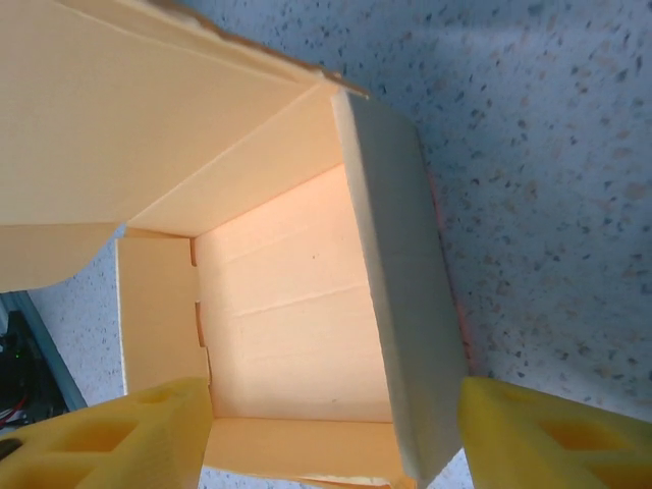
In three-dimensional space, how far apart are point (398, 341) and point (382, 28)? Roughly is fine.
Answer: 0.12 m
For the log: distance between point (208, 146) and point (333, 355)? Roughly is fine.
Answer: 0.09 m
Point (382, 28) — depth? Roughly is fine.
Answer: 0.15 m
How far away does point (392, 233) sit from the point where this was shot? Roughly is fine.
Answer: 0.11 m
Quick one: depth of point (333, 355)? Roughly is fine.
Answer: 0.16 m
